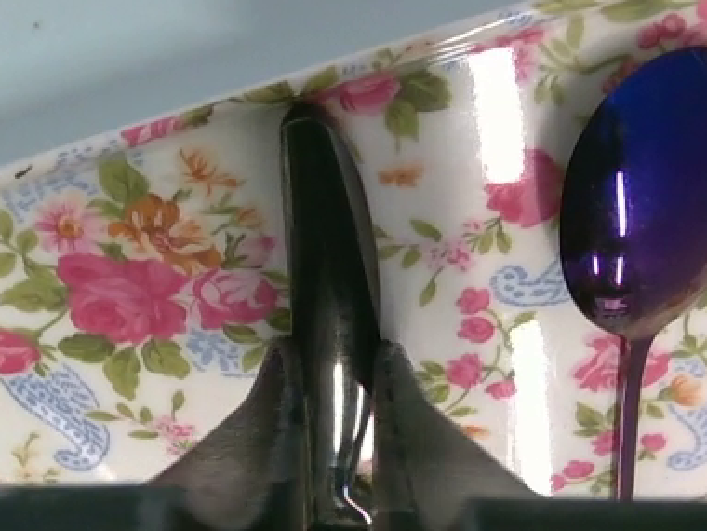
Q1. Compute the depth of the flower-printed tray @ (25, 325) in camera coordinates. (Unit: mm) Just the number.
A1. 146

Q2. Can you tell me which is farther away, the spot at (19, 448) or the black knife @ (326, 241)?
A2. spot at (19, 448)

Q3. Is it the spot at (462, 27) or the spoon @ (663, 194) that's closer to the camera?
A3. spot at (462, 27)

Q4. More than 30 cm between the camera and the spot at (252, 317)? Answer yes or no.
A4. No

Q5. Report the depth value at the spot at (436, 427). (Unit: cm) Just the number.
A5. 9.9

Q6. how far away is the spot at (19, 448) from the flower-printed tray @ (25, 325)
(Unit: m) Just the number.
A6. 0.040

